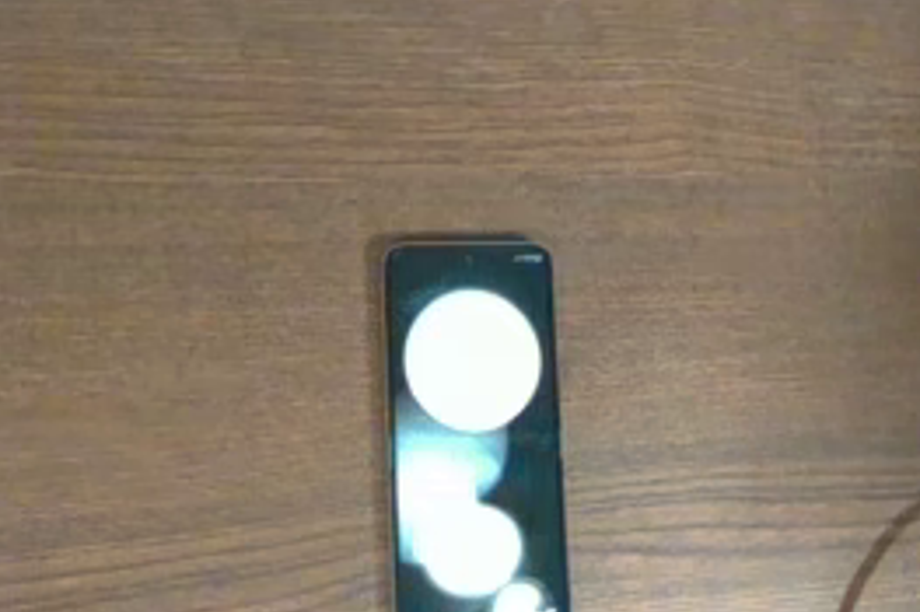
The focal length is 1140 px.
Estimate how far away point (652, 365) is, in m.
0.488
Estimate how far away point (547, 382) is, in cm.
46.9
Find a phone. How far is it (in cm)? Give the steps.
Location: (480, 543)
Edge pixels: (393, 453), (560, 448)
Apparent size = √((560 - 393)² + (453 - 448)²) = 167 px
True size ≈ 6.9 cm
Distance = focal length × true size / apparent size = 1140 × 6.9 / 167 = 47.1 cm
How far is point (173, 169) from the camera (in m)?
0.455
